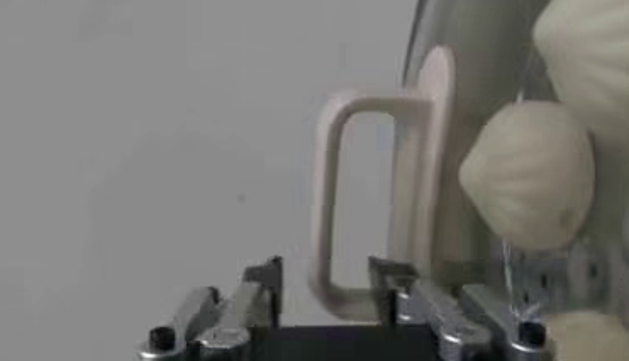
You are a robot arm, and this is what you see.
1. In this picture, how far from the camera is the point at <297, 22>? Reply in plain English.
Somewhere near 48.8cm.
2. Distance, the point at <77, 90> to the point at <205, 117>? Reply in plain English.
~11.6cm
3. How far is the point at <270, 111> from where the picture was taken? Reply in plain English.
Maybe 50.2cm.
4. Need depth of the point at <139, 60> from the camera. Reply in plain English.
Close to 48.4cm.
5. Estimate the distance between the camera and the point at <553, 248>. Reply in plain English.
The camera is 28.5cm from the point at <553, 248>.
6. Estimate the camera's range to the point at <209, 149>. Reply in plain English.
I'd say 50.4cm.
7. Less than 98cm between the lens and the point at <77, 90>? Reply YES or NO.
YES
